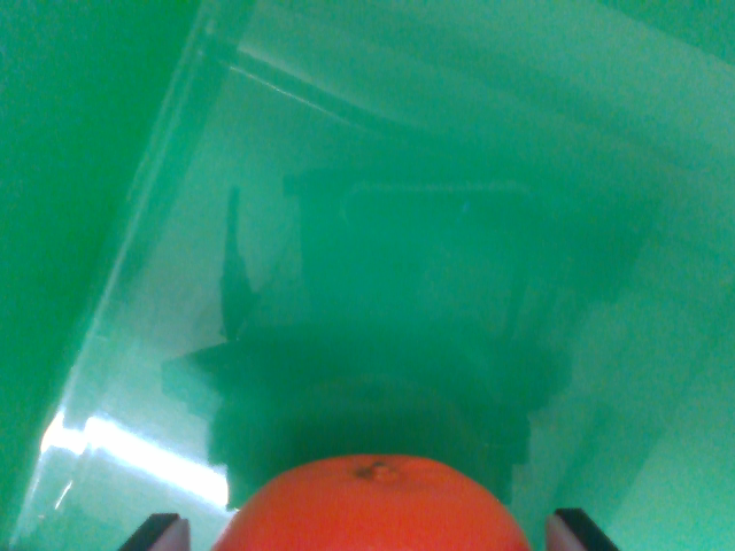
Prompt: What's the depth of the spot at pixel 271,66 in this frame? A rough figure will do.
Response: That's 17 cm.

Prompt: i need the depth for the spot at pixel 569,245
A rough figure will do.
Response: Estimated at 17 cm.

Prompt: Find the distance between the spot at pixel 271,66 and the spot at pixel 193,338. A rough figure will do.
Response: It's about 7 cm.

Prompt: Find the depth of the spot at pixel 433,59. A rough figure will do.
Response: About 17 cm.

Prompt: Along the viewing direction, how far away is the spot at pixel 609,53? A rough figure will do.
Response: About 17 cm.

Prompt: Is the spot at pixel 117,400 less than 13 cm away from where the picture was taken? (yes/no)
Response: no

